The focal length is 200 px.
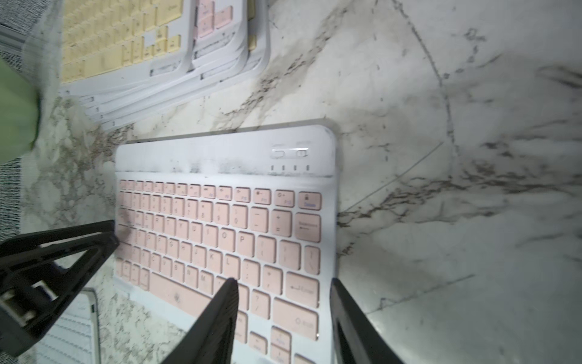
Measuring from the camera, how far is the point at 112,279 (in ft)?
0.76

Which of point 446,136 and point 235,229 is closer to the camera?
point 446,136

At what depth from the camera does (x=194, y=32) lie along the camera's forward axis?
141mm

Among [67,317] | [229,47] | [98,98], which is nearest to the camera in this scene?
[229,47]

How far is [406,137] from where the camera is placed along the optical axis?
0.325 feet

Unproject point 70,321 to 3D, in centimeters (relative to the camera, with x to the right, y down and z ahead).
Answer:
(-30.6, 19.4, 29.1)

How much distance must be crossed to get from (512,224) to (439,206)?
2.4 centimetres

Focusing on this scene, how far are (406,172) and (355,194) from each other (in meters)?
0.03

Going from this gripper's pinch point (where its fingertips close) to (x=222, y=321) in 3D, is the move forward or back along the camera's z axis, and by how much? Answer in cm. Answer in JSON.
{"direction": "back", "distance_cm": 2.2}

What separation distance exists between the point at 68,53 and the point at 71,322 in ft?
1.10

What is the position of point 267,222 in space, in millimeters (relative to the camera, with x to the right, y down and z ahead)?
(-11, 27, 132)

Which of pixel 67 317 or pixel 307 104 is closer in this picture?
pixel 307 104

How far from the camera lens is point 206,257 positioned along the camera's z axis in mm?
156

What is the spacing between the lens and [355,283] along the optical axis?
10.9 cm

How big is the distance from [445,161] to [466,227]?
0.03m

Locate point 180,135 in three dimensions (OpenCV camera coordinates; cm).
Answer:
(-9.3, -3.5, 18.3)

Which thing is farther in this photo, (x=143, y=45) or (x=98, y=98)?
(x=98, y=98)

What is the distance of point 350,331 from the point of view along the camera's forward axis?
0.222ft

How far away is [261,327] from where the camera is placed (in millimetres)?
133

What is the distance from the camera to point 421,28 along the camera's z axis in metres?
0.10

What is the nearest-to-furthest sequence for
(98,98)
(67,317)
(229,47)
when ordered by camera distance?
1. (229,47)
2. (98,98)
3. (67,317)

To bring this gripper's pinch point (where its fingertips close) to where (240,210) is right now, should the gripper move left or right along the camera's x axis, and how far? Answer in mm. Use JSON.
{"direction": "left", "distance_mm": 31}

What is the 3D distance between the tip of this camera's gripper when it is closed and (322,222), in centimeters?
4.0

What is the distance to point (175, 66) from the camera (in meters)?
0.14

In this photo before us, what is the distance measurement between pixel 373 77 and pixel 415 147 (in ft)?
0.13

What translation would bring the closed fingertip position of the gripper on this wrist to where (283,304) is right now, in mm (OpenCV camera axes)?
(-1, 23, 30)
